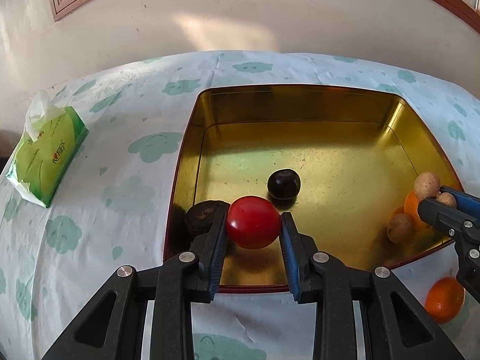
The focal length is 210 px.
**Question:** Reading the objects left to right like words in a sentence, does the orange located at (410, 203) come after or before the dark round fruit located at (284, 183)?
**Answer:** After.

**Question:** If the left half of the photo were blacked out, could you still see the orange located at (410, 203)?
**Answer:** Yes.

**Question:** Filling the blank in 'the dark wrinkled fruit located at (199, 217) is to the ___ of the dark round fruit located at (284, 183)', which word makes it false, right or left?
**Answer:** Right.

